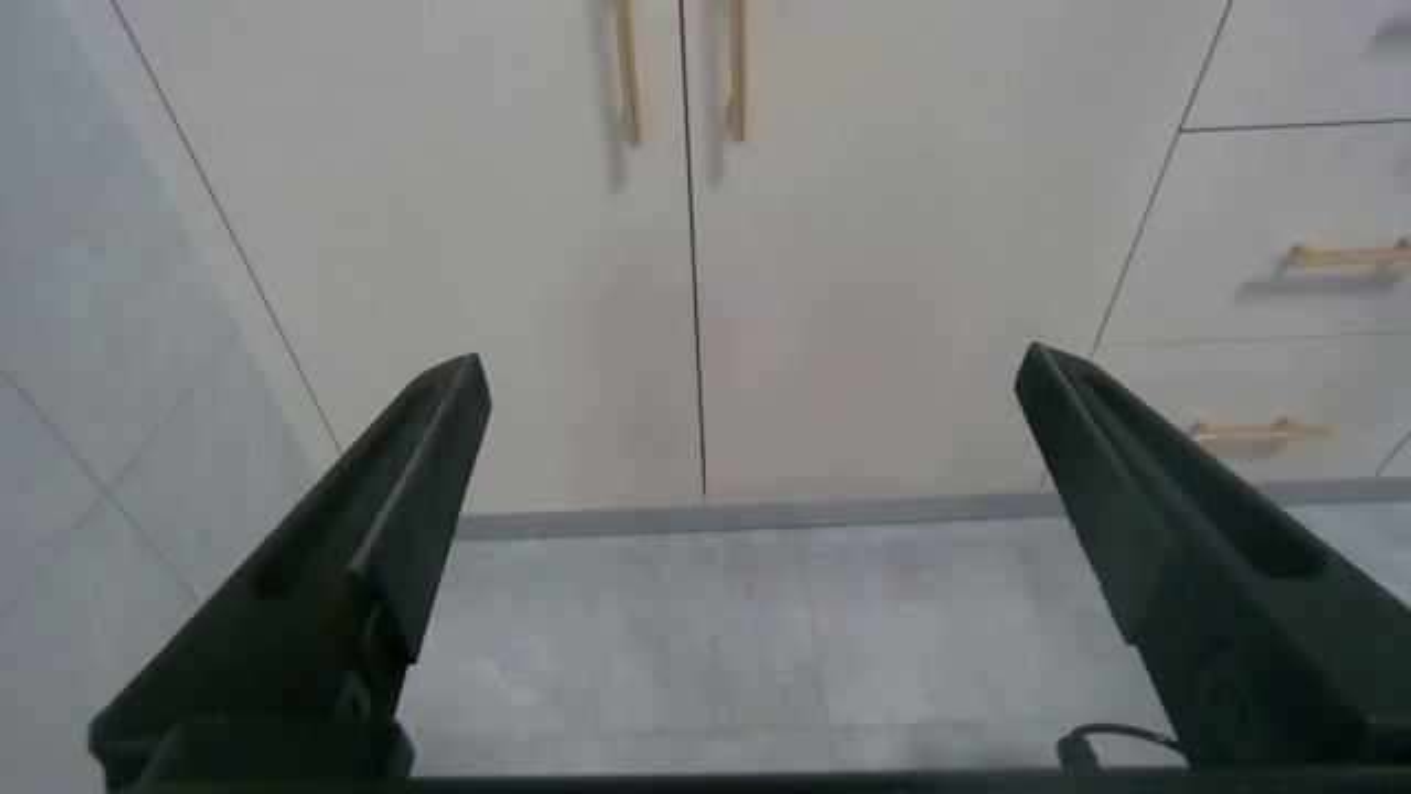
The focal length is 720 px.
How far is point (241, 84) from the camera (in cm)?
55.3
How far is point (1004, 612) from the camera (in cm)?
89.1
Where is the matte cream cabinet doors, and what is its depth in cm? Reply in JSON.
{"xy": [929, 241], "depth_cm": 66.3}
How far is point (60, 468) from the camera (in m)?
0.500
